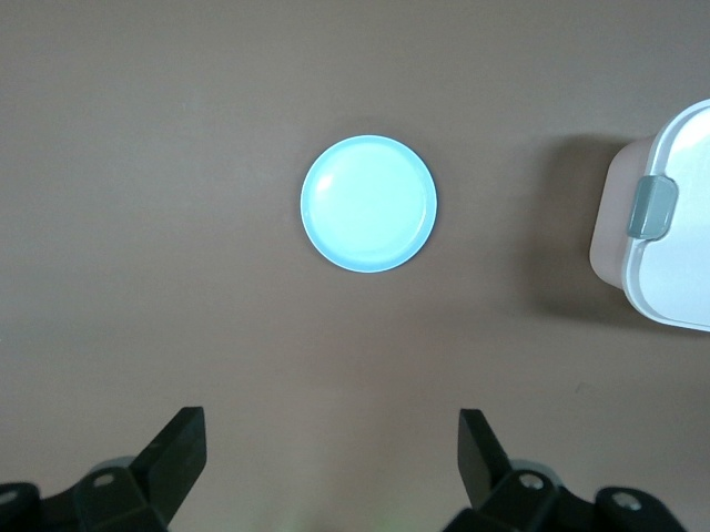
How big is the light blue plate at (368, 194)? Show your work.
Real span ≈ 18.6 cm
Opposite edges: (368, 135), (368, 272)
Apparent span = 272 − 135 = 137 px
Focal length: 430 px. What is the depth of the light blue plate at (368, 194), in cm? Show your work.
Distance from the camera = focal length × real span ÷ apparent span = 430 × 18.6 ÷ 137 = 58.4 cm
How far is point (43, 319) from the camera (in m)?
0.649
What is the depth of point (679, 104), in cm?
57.1
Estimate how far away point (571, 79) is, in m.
0.571
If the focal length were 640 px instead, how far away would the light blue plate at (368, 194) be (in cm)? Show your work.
Distance from the camera = focal length × real span ÷ apparent span = 640 × 18.6 ÷ 137 = 86.9 cm
